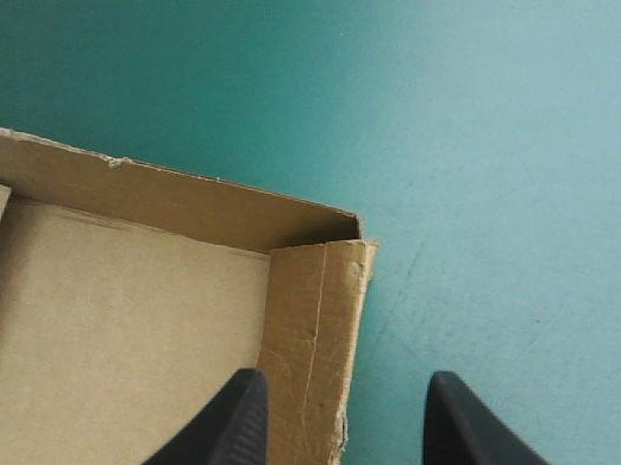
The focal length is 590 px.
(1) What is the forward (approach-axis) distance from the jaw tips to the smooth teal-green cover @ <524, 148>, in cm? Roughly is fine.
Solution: Around 26 cm.
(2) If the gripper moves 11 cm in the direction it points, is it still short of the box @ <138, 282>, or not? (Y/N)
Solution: Y.
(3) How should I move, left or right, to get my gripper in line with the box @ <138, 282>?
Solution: Left.
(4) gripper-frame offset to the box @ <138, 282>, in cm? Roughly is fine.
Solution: Left by 12 cm, down by 6 cm, forward by 22 cm.
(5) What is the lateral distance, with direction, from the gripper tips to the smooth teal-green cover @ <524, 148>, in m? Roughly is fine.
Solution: Right by 0.11 m.
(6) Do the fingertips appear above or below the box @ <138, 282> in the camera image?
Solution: Below.
